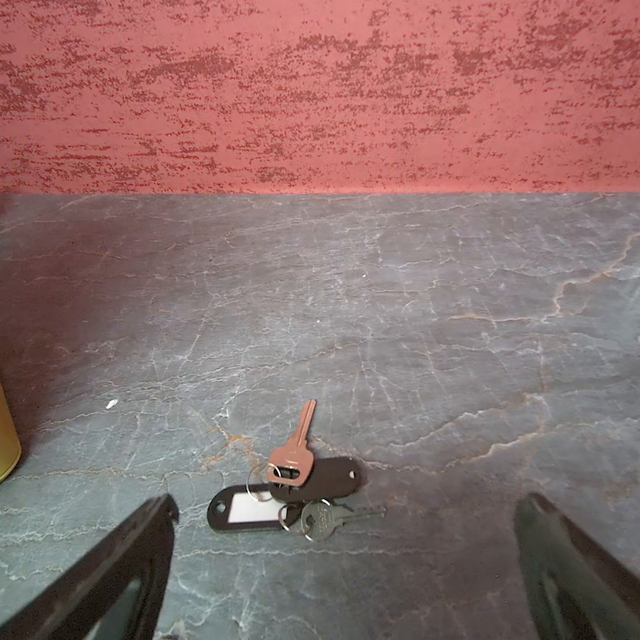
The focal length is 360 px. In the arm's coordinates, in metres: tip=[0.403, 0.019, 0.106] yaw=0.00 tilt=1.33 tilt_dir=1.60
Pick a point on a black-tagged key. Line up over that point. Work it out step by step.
Black-tagged key: pixel (236, 512)
Spot straight below the gripper: (359, 612)
Offset right in the image ≈ -0.062 m
Offset up in the image ≈ 0.038 m
Image right, in the arm's axes = (cos(yaw), sin(yaw)) = (cos(0.00), sin(0.00)) = (1.000, 0.000)
Image up, in the arm's axes = (-sin(yaw), cos(yaw)) = (0.000, 1.000)
Move = offset right × image right + offset up × image up = -0.062 × (1.000, 0.000) + 0.038 × (0.000, 1.000) = (-0.062, 0.038) m
Goal = tip + move = (0.403, 0.019) + (-0.062, 0.038) = (0.341, 0.057) m
Distance to move = √((-0.062)² + 0.038²) = 0.073 m
Lined up to begin with (within 0.02 m)? 0.073 ≥ 0.02, so no
